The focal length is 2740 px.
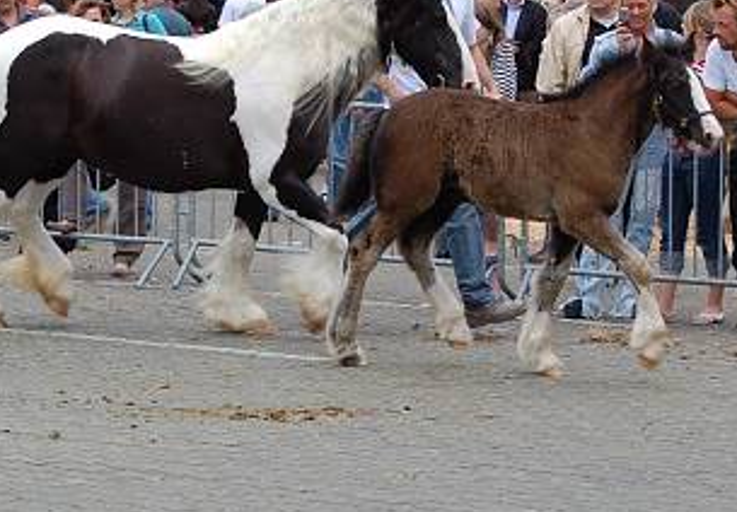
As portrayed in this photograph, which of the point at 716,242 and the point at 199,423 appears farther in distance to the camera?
the point at 716,242

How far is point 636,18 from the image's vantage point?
14295mm

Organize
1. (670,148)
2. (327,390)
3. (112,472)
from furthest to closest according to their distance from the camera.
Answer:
(670,148) > (327,390) > (112,472)

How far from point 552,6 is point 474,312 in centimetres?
907

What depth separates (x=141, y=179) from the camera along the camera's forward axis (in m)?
13.9

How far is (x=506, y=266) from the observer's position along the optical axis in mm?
16555

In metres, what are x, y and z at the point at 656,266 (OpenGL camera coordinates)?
(1.57, -0.06, -15.08)

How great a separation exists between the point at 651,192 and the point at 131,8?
448 cm

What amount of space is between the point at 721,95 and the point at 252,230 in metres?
2.66

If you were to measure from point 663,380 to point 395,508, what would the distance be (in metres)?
3.60

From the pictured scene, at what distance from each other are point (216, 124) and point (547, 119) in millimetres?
1847

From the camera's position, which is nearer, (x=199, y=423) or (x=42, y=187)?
(x=199, y=423)

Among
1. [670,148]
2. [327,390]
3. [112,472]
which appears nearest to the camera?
[112,472]

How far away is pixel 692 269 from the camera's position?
15.0 m

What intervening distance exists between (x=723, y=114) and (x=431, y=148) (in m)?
2.48

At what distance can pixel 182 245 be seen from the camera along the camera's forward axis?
16.7 metres

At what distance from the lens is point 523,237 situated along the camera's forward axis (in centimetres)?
1517

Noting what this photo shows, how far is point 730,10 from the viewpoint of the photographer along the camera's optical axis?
47.6ft

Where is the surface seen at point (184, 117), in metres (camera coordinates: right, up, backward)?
(-0.92, 0.69, -13.64)

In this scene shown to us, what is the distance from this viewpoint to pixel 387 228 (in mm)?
12756

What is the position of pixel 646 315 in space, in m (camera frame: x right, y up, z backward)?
(1.26, -0.27, -12.52)

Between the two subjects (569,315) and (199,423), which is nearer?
(199,423)

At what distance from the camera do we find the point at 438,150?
41.6 feet
